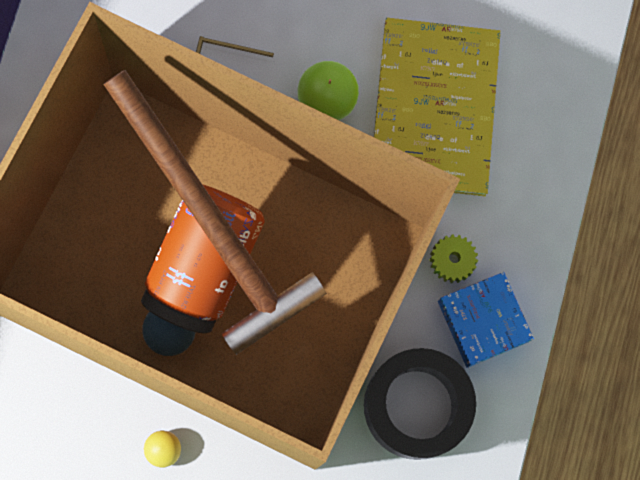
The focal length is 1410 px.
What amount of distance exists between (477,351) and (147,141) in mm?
430

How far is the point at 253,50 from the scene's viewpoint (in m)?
1.598

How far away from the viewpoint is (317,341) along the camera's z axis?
1.539m

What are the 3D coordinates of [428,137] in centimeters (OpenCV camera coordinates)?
(12.2, -11.5, 157.9)

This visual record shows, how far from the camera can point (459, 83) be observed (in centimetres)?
159.3

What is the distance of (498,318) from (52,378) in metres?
0.487

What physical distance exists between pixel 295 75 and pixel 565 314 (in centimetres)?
81.5

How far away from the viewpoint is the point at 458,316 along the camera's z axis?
152.6 cm

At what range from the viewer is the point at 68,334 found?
1.311 meters

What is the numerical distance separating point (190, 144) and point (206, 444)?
0.333m

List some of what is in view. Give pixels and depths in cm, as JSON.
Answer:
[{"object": "hex key", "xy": [230, 46], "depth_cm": 159.8}]

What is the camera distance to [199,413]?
1.517m

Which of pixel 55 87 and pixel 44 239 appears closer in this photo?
pixel 55 87

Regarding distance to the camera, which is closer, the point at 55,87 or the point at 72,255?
the point at 55,87

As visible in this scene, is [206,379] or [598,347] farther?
[598,347]

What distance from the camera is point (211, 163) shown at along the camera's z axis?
5.158ft

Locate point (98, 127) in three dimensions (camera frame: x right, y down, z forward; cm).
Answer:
(-24.8, -12.6, 157.4)

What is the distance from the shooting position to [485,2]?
162.8 cm
